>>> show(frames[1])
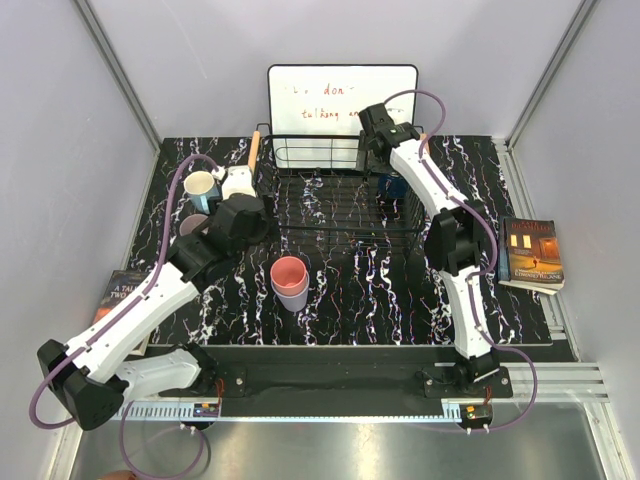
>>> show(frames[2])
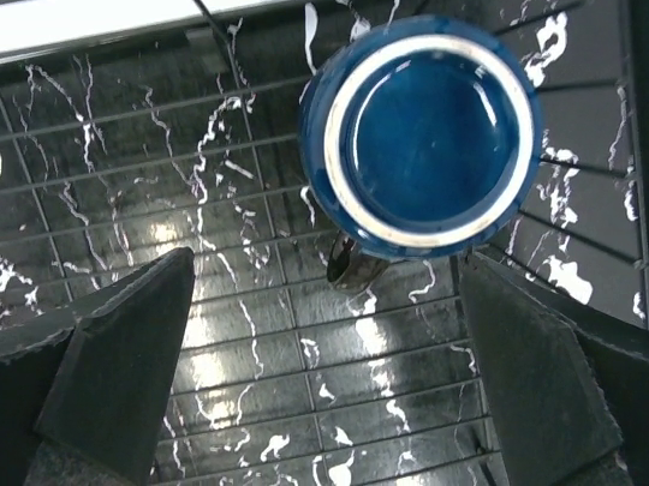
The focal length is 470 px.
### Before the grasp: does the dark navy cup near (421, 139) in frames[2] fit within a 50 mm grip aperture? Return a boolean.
false

